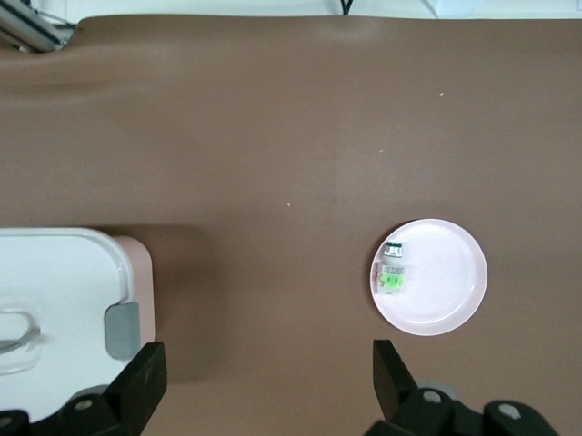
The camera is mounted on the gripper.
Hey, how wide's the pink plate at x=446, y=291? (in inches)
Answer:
7.4
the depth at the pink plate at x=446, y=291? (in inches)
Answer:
22.3
